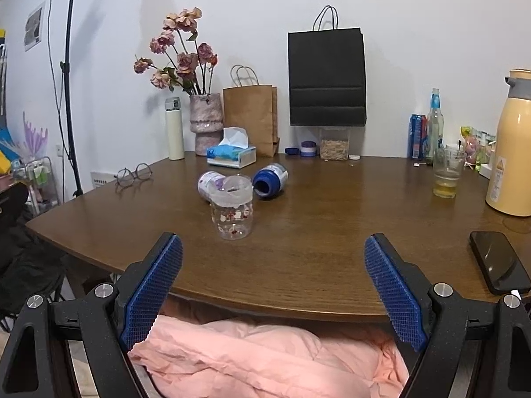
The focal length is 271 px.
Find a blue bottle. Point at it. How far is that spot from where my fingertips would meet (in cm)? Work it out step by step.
Where the fingertips would meet: pixel (275, 235), depth ≈ 12.9 cm
Blue bottle: pixel (270, 179), depth ≈ 57.1 cm
Ahead = object depth − fingertip depth = 57.1 − 12.9 = 44.2 cm
Right of the fingertips ≈ -0.7 cm
Down from the fingertips ≈ 0.2 cm
Distance = √(ahead² + right² + down²) = √(44.2² + (-0.7)² + 0.2²) = 44.2 cm
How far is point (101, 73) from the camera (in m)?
1.199
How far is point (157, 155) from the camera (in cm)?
122.1
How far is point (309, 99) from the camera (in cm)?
86.8
